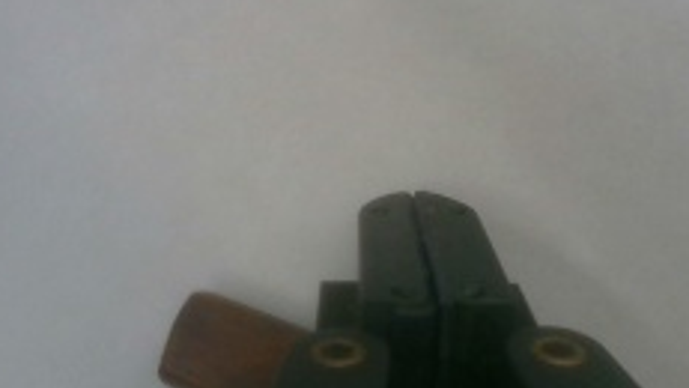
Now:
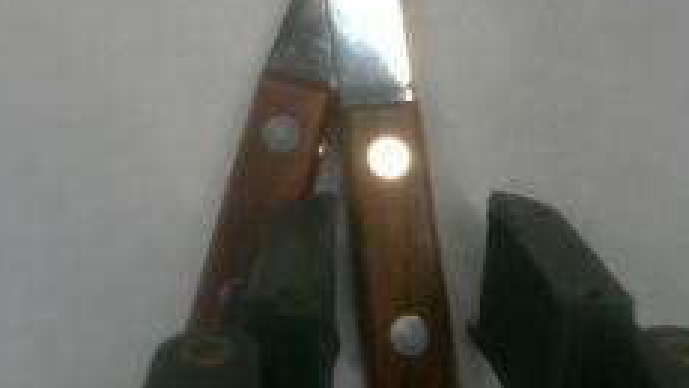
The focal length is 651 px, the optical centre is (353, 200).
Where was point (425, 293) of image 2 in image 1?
moved
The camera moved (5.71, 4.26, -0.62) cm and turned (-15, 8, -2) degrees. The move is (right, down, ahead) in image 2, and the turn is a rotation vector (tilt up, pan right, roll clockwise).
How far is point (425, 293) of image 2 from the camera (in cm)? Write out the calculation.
Match in image 1: it moved, so can't triangulate
Depth by eye ≈ 8.7 cm
